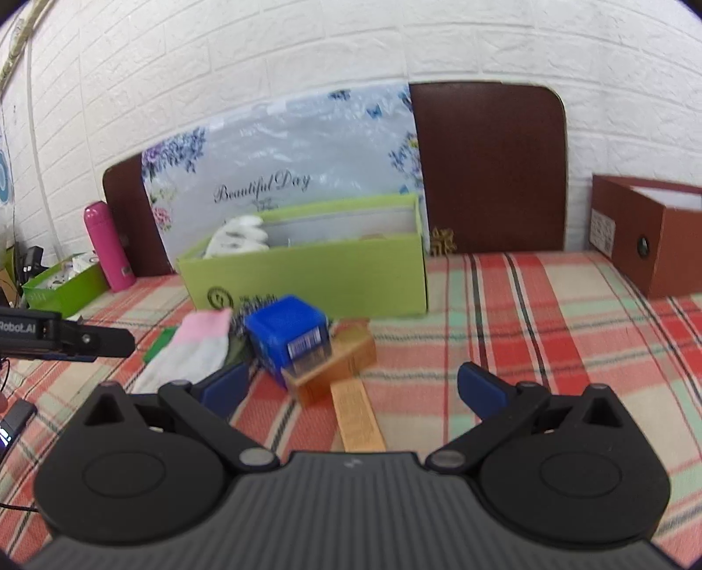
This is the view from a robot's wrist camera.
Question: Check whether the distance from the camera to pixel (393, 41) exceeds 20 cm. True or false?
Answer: True

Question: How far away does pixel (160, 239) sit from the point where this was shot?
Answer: 55.4 cm

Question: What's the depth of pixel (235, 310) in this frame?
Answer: 36.1 cm

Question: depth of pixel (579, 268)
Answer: 34.0 cm

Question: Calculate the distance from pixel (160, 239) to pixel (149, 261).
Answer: 7.3 cm

